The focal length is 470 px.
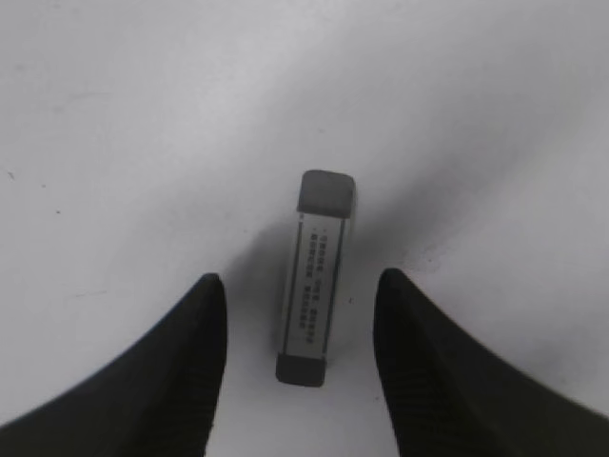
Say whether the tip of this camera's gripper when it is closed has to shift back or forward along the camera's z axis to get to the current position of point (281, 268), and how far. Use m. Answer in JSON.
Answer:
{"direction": "forward", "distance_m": 0.022}

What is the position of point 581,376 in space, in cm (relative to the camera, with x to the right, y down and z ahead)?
(8.2, 4.9, 14.0)

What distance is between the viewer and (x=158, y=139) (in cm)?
13.8

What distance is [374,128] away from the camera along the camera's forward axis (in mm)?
129

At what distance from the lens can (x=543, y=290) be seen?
13.5 cm

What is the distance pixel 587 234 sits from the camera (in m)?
0.130

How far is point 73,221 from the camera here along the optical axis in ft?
0.479

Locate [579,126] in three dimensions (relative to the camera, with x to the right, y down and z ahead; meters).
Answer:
(0.072, -0.022, 0.124)

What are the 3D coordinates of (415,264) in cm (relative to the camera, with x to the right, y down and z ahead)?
(3.2, 1.5, 13.6)

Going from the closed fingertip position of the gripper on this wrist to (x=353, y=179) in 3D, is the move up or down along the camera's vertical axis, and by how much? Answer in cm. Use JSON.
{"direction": "up", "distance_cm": 3.5}

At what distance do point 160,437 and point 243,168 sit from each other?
8.2 centimetres

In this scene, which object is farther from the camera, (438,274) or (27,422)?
(438,274)

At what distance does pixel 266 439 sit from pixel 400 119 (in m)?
0.111

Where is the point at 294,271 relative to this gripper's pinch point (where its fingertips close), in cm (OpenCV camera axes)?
(-0.2, -0.8, 1.6)

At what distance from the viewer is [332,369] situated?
0.486ft

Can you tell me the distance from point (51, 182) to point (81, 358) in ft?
0.195

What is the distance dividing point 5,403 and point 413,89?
17.2 centimetres

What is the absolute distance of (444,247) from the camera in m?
0.134

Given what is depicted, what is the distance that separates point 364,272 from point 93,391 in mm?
86

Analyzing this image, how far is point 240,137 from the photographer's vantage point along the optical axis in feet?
0.443

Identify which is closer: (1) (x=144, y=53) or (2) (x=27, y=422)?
(2) (x=27, y=422)

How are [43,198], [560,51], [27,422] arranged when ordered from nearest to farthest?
[27,422]
[560,51]
[43,198]

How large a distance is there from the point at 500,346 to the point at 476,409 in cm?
8.4

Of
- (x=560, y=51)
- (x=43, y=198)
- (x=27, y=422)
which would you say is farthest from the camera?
(x=43, y=198)

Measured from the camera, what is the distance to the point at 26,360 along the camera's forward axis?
6.26 inches

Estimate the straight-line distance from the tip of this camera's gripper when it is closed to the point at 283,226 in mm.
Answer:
29
